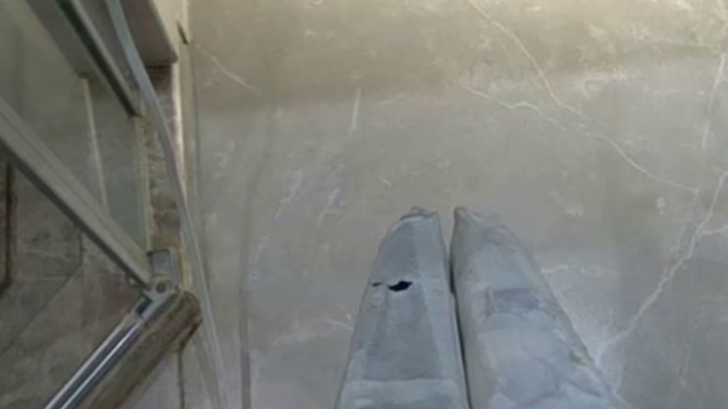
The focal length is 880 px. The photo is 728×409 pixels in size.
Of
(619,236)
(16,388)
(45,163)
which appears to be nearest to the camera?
(45,163)

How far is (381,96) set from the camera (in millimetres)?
651

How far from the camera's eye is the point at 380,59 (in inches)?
26.06

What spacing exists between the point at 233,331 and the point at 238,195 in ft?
0.32

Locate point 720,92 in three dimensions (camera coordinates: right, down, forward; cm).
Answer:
(26.1, -8.2, 65.1)

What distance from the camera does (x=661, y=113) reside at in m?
0.65

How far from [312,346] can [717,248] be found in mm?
289

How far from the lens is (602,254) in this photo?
60.7 cm

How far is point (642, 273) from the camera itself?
602 millimetres

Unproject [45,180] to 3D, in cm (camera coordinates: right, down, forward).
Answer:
(-14.1, -1.0, 38.8)

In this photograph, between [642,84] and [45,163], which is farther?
[642,84]

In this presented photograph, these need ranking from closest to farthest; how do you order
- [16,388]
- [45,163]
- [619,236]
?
1. [45,163]
2. [16,388]
3. [619,236]

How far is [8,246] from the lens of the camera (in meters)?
0.59

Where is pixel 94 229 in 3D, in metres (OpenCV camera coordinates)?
(-0.140, 0.013, 0.454)

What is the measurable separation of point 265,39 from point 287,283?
0.19 metres

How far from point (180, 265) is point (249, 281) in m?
0.05

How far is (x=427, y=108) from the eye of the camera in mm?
647

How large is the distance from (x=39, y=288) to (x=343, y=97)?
0.824 ft

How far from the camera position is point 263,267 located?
60.4cm

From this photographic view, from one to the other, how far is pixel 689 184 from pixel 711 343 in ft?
0.38

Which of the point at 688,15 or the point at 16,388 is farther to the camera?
the point at 688,15

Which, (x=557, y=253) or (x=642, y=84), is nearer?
(x=557, y=253)

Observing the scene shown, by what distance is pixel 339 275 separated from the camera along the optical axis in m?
0.60
